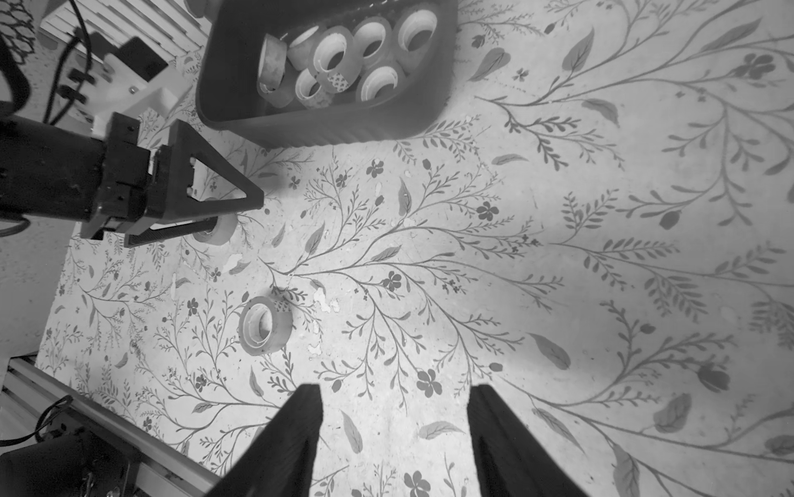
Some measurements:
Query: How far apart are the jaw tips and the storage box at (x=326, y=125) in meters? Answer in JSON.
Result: {"result_m": 0.188}
